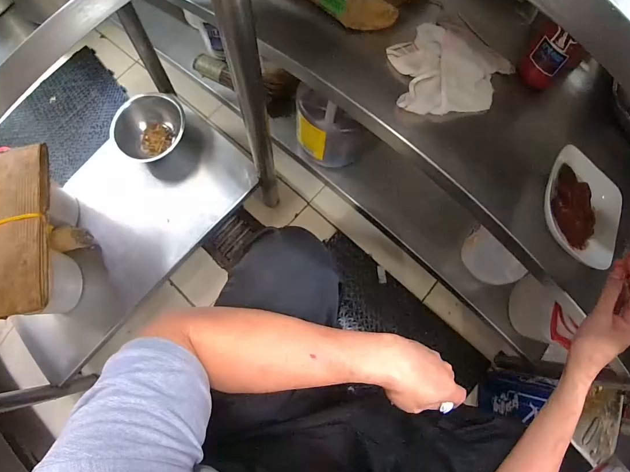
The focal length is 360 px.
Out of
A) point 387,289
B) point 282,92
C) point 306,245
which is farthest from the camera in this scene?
point 387,289

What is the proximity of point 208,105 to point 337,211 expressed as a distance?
1.716ft

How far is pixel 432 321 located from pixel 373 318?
0.165 metres

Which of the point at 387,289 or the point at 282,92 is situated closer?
the point at 282,92

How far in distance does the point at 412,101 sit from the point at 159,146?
0.556m

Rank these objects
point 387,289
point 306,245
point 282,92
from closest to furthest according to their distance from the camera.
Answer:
point 306,245
point 282,92
point 387,289

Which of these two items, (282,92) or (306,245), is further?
(282,92)

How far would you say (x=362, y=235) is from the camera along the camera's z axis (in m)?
0.934

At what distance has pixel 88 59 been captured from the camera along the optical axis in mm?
1033

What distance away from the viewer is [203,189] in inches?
28.79

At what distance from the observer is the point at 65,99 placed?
3.152 ft

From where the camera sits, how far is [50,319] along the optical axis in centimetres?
62.3

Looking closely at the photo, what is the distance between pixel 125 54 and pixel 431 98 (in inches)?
45.73

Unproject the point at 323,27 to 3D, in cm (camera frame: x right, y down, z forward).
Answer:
(2.1, -31.4, 47.1)

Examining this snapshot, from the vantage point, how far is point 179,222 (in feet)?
2.279

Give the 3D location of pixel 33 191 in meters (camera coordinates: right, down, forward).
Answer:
(-0.456, -0.065, 0.441)

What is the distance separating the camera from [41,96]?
3.185ft

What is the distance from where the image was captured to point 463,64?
0.426 meters

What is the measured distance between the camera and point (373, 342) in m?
0.334

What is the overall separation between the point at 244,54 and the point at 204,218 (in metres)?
0.432

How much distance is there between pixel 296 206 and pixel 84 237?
21.26 inches

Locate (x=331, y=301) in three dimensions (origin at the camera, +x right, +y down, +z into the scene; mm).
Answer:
(20, 76, 407)

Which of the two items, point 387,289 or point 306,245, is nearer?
point 306,245
